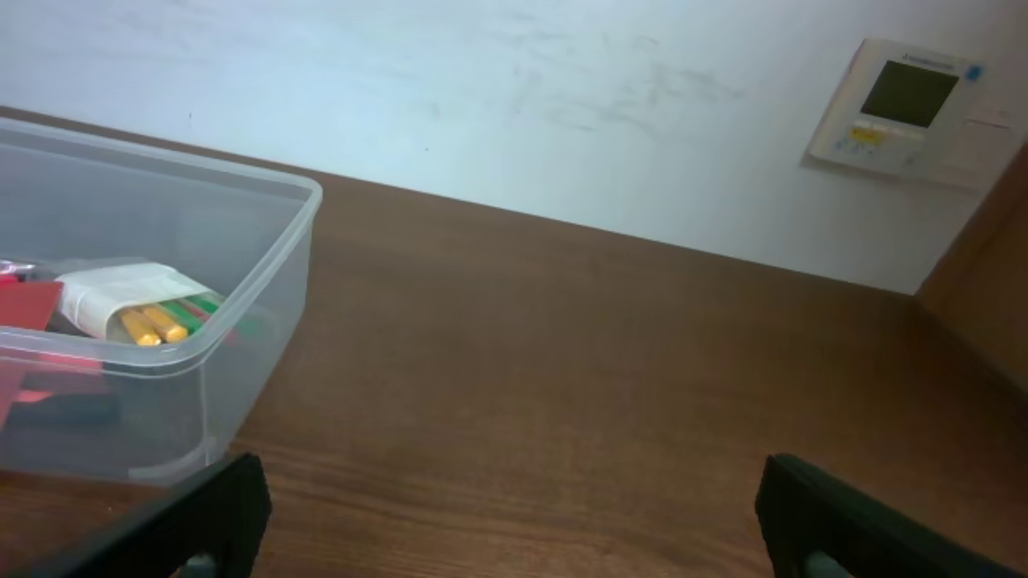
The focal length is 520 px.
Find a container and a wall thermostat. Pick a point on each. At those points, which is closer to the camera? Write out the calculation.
Container: pixel (105, 198), depth ≈ 34.5 cm
Wall thermostat: pixel (890, 130), depth ≈ 56.6 cm
Comparison: 34.5 < 56.6
Answer: container
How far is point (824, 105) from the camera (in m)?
0.561
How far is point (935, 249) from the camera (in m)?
0.644
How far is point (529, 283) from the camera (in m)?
0.496
